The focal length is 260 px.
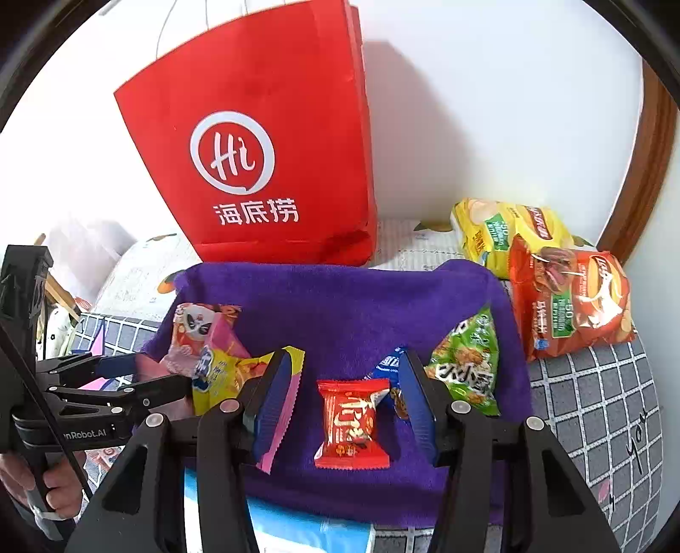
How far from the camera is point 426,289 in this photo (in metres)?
0.236

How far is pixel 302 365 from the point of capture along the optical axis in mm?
224

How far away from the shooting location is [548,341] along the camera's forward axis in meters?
0.179

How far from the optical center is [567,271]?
180mm

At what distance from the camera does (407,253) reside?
308 millimetres

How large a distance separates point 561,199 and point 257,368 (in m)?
0.471

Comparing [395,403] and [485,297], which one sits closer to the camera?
[395,403]

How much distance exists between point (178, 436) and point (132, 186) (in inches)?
19.10

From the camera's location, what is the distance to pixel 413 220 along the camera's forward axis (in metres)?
0.348

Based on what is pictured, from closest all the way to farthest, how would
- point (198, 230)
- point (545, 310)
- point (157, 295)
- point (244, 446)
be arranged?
1. point (244, 446)
2. point (545, 310)
3. point (198, 230)
4. point (157, 295)

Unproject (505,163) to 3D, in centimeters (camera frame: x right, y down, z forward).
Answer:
(21.7, -17.0, 27.5)

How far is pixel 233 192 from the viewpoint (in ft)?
0.719

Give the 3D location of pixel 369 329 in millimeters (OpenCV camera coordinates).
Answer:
(22, 37, 237)

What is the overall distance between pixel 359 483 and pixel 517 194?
0.403 metres

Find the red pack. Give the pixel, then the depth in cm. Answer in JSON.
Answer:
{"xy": [352, 423], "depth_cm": 16.8}

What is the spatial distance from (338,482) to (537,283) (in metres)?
0.234

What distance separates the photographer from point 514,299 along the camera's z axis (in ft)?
0.681

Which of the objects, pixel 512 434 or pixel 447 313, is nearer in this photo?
pixel 512 434
